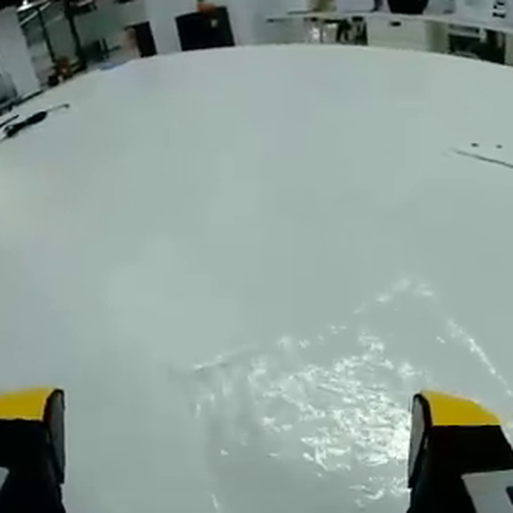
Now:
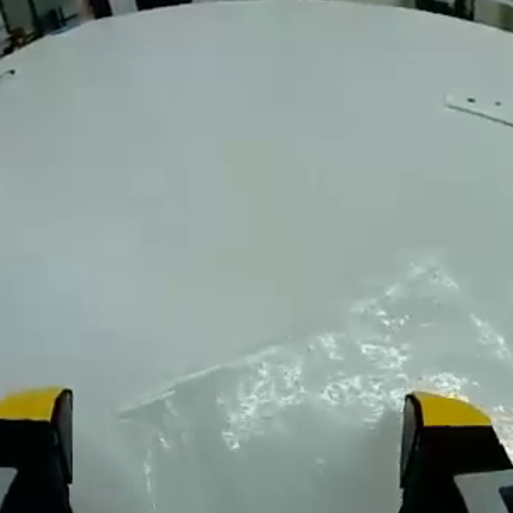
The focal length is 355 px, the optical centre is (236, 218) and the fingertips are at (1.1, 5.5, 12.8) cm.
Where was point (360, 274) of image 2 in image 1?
[361, 292]
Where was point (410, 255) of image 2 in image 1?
[404, 278]
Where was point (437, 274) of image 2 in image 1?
[429, 294]
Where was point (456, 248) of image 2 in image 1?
[448, 277]
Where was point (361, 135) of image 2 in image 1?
[374, 178]
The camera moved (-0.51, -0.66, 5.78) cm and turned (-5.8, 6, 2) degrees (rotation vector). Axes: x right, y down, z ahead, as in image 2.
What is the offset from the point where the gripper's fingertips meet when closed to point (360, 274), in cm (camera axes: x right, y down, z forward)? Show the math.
In image 1: (361, 292)
Lens distortion: small
Corrected for the turn = (361, 292) rotated by (5.8, -6, -2) degrees = (321, 250)
Parallax in x = 321 − 360 = -39 px
Pixels from centre = 321 − 236 = 85 px
Depth = (focal length × move right − pixels from centre × move ahead) ÷ parallax = (355 × (-0.51) − 85 × 5.78) ÷ (-39) = (-181.05 − 491.3) ÷ (-39) = -672.35 ÷ (-39) = 17.2 cm
Right of the camera ≈ 6.3 cm
Down from the camera ≈ 2.8 cm
Offset = (right, down, depth) − fingertips = (6.3, 2.8, 17.2) − (1.1, 5.5, 12.8) = (5.2, -2.7, 4.4) cm
Between the fingers? no
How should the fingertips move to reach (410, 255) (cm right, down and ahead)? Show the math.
In image 1: (404, 278)
Lens distortion: significant, but it mostly cancels in the depth
Corrected for the turn = (404, 278) rotated by (5.8, -6, -2) degrees = (360, 235)
Parallax in x = 360 − 410 = -50 px
Pixels from centre = 360 − 236 = 124 px
Depth = (focal length × move right − pixels from centre × move ahead) ÷ parallax = (355 × (-0.51) − 124 × 5.78) ÷ (-50) = (-181.05 − 716.72) ÷ (-50) = -897.77 ÷ (-50) = 18.0 cm
Right of the camera ≈ 9.7 cm
Down from the camera ≈ 2.1 cm
Offset = (right, down, depth) − fingertips = (9.7, 2.1, 18.0) − (1.1, 5.5, 12.8) = (8.6, -3.4, 5.2) cm
Between the fingers? no
